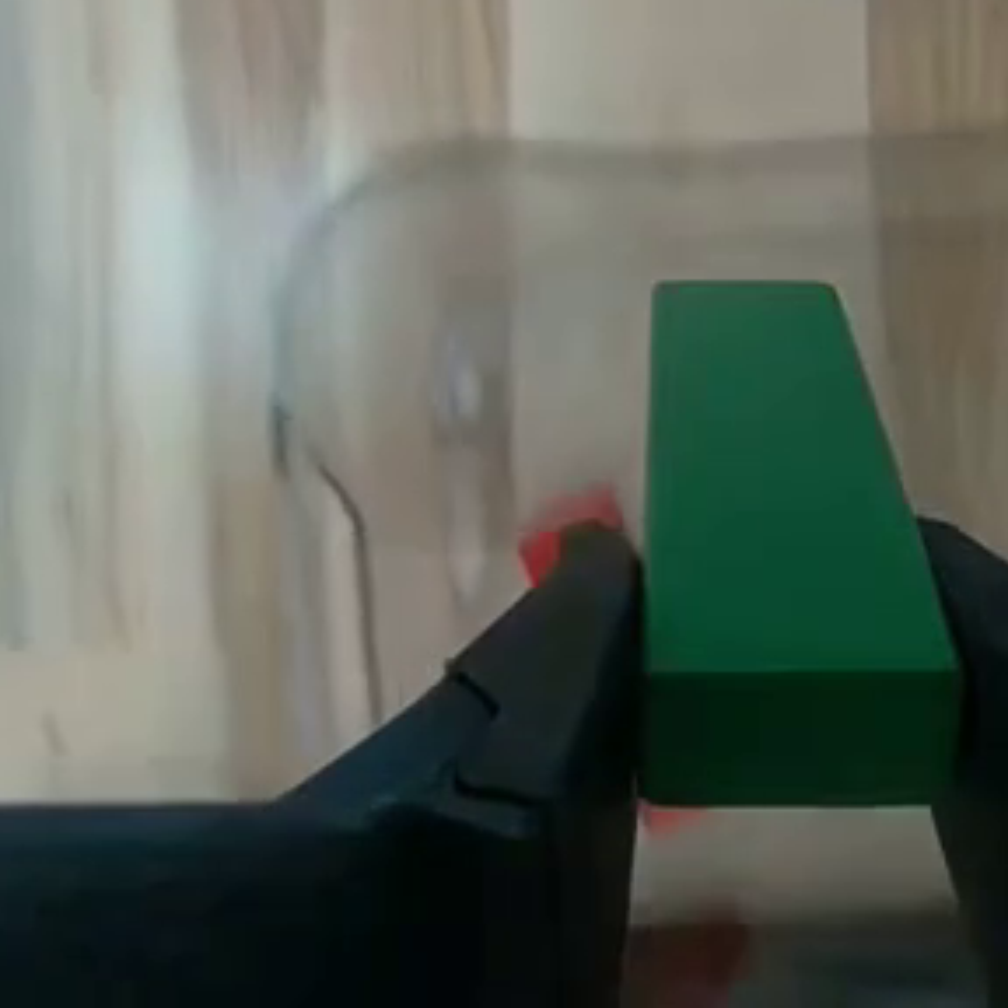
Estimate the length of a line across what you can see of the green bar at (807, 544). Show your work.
Real span ≈ 2.4 cm
Edge pixels: (645, 542), (921, 546)
Span in the image = √((921 - 645)² + (546 - 542)²) = 276 px
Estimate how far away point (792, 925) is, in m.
0.288
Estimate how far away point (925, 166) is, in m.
0.282
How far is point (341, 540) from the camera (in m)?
0.272
